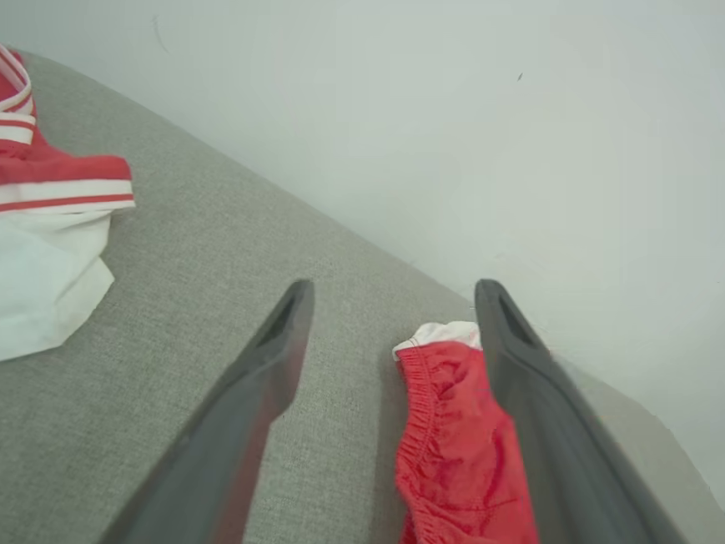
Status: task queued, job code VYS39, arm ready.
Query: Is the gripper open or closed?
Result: The gripper is open, with a clear gap between its two fingers.
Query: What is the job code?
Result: The job code is VYS39.
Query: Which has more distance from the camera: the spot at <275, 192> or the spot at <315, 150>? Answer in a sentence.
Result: The spot at <315, 150> is more distant.
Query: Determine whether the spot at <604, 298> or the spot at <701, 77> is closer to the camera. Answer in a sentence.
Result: The spot at <701, 77> is nearer the lens.
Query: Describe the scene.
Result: Two dark gripper fingers reach over a grey, textured surface with a pale wall behind it. A red and white piece of fabric with striped trim lies at the left edge, and another red piece with a bit of white lies near the right finger.
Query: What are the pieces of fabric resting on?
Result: The red and white pieces of fabric are lying on a grey surface.
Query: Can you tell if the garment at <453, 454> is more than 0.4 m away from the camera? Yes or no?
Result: No.
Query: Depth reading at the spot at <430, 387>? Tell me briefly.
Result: Around 0.266 m.
